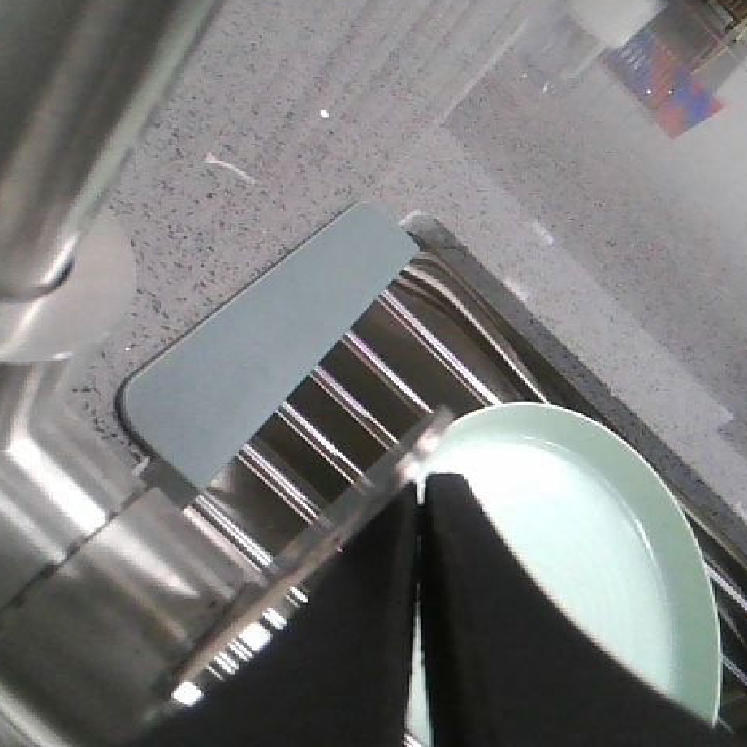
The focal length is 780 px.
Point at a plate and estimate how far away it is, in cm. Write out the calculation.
Pixel: (589, 519)
Endpoints: (469, 415), (719, 641)
Apparent size = sqrt((719 - 469)^2 + (641 - 415)^2) = 337 px
Actual size: about 15.6 cm
Distance from the camera = focal length * actual size / apparent size = 780 * 15.6 / 337 = 36.1 cm
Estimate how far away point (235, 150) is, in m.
0.36
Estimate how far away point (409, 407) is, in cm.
39.0
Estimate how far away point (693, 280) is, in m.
0.65
